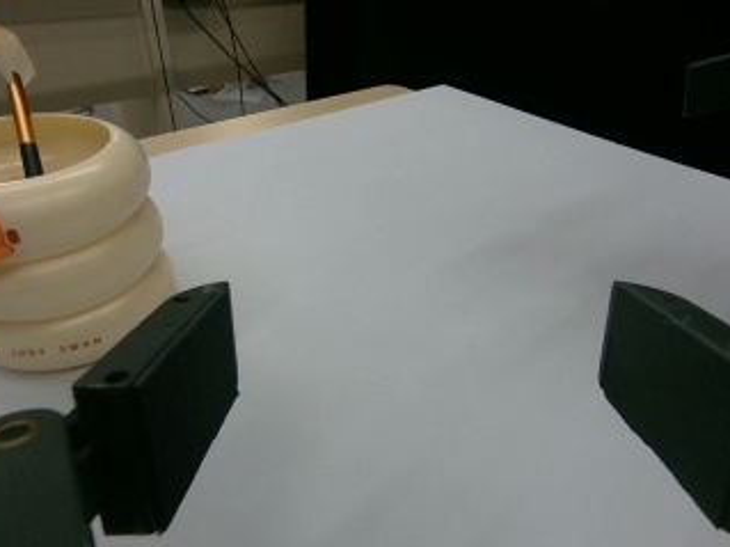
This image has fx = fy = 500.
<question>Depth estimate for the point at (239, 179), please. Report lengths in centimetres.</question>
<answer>41.6 cm</answer>
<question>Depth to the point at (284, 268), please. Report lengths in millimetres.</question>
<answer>319 mm</answer>
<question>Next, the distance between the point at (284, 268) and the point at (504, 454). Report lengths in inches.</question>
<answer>6.8 in</answer>
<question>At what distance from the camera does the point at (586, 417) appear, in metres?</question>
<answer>0.234 m</answer>
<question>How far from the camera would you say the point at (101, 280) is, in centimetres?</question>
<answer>22.5 cm</answer>
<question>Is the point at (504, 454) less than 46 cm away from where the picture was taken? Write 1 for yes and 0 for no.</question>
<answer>1</answer>
